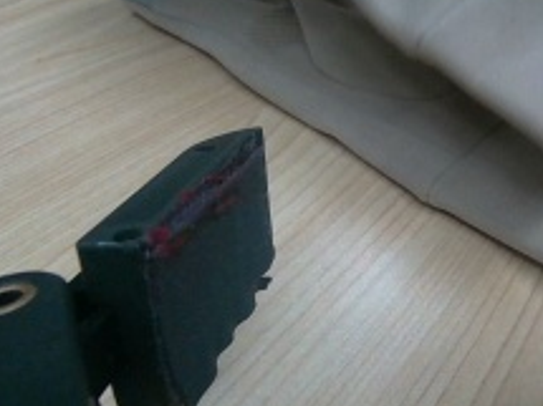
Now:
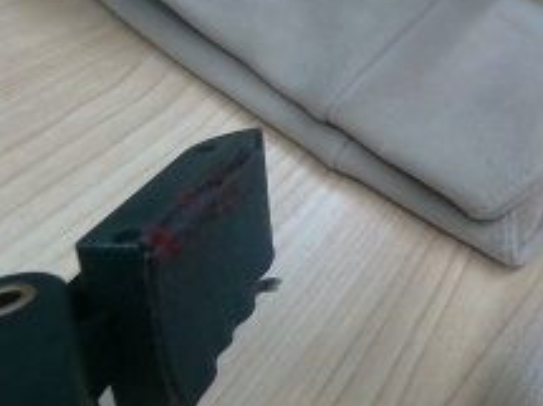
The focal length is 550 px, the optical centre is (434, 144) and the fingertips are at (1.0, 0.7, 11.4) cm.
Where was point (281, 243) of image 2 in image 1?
[378, 273]
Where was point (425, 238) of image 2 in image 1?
[510, 267]
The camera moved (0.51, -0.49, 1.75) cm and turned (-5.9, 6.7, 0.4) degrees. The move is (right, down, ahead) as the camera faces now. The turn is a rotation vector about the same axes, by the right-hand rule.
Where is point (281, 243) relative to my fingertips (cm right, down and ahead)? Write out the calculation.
Match in image 1: (378, 273)
Lens distortion: small
Corrected for the turn = (378, 273) rotated by (5.9, -6.7, -0.4) degrees = (314, 217)
Disparity in x = 314 - 281 = 33 px
Pixels from centre = 314 - 434 = -120 px
Depth = (focal length * move right - pixels from centre * move ahead) / disparity = (550 * 0.51 - (-120) * 1.75) / 33 = (280.5 - (-210)) / 33 = 490.5 / 33 = 14.9 cm
Right of the camera = (x - centre x) * depth / focal length = (281 - 434) * 14.9 / 550 = -4.1 cm
Down from the camera = (y - centre y) * depth / focal length = (243 - 144) * 14.9 / 550 = 2.7 cm
Offset = (right, down, depth) - fingertips = (-4.1, 2.7, 14.9) - (1.0, 0.7, 11.4) = (-5.1, 2.0, 3.5) cm
Would the fingertips close on that exact spot? no
